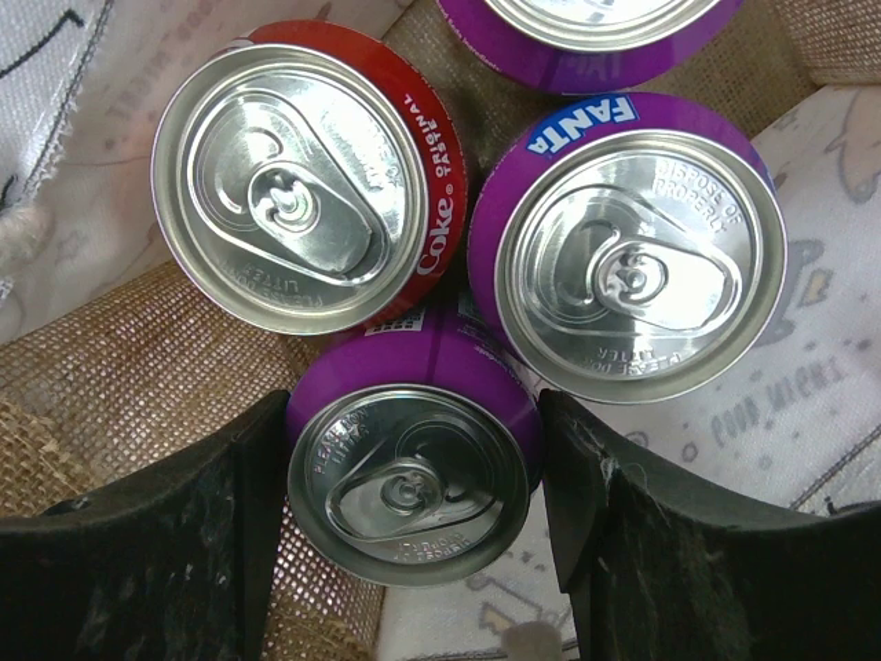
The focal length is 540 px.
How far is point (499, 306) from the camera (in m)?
0.11
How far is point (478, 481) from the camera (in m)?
0.11
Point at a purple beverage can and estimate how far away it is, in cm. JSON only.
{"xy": [415, 426], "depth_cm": 10.2}
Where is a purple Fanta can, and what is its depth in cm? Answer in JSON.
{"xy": [628, 237], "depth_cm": 9.9}
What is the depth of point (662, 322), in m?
0.10
